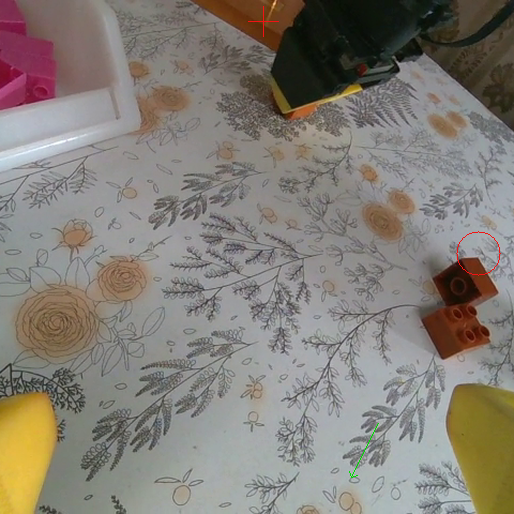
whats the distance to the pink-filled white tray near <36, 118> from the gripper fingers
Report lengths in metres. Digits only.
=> 0.204
